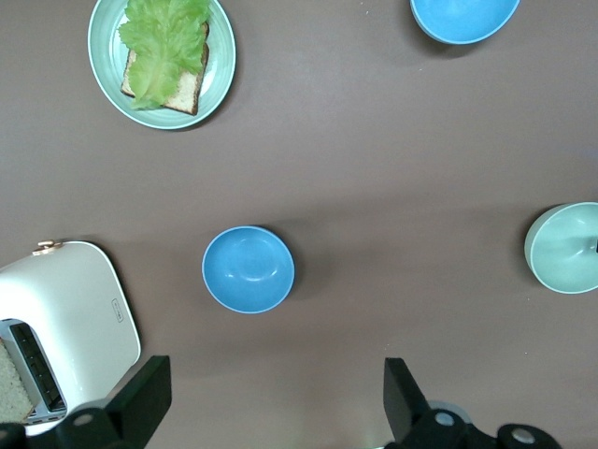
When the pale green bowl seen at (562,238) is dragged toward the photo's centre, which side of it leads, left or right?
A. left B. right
A
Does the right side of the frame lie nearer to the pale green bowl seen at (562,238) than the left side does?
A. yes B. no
A
